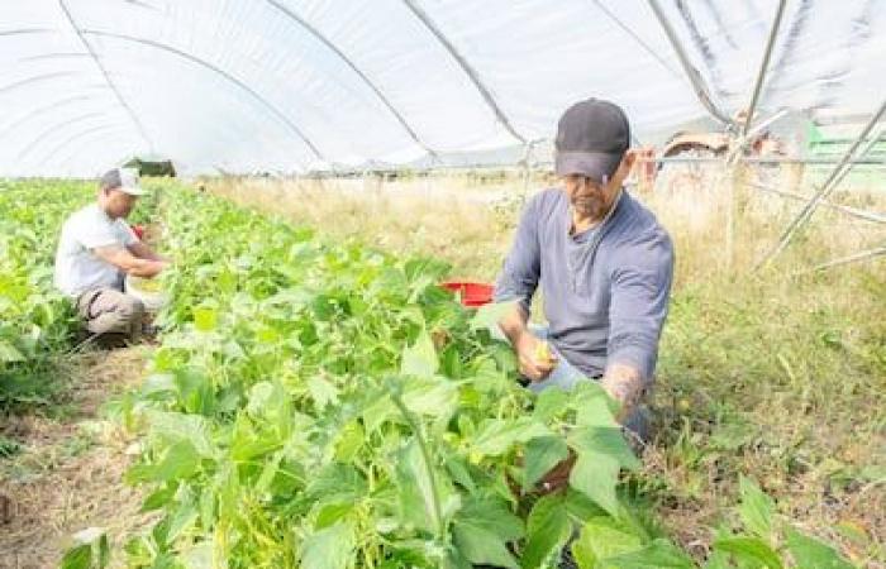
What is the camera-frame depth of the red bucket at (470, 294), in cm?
349.2
